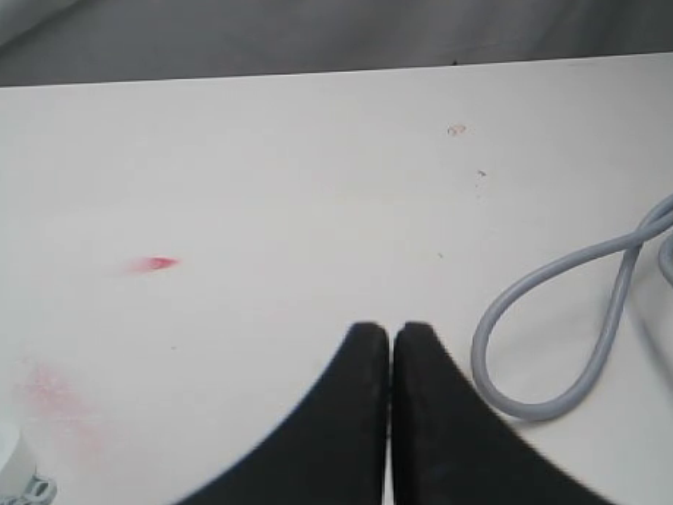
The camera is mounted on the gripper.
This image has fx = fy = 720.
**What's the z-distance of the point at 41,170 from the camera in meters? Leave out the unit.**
0.567

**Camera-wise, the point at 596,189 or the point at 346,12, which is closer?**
point at 596,189

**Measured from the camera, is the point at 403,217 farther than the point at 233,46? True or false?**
false

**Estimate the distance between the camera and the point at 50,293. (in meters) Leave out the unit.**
0.442

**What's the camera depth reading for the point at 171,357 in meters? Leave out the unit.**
0.388

